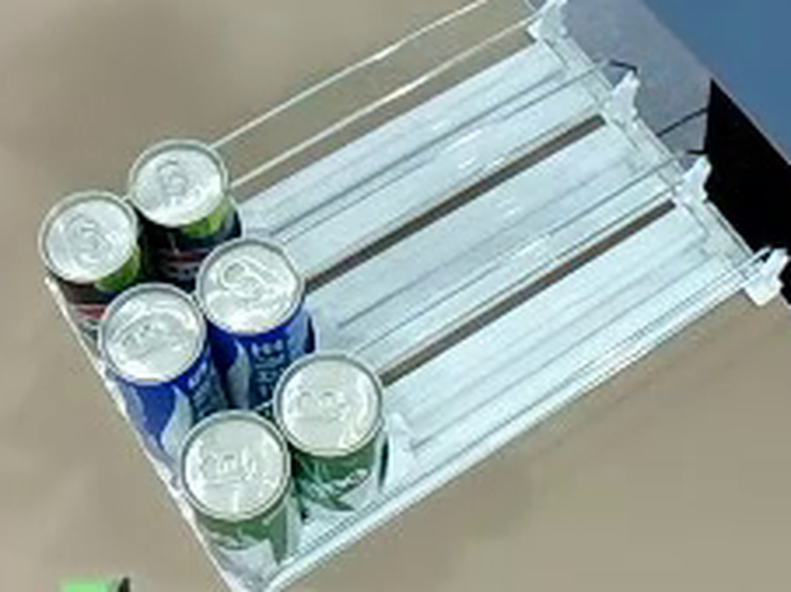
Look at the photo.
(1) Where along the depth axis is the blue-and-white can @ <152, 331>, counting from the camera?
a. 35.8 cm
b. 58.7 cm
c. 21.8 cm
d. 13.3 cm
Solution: b
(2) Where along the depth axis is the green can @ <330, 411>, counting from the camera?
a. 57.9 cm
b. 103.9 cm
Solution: a
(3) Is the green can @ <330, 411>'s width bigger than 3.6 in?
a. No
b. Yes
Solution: a
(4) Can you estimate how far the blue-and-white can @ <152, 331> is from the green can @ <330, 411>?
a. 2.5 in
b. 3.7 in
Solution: b
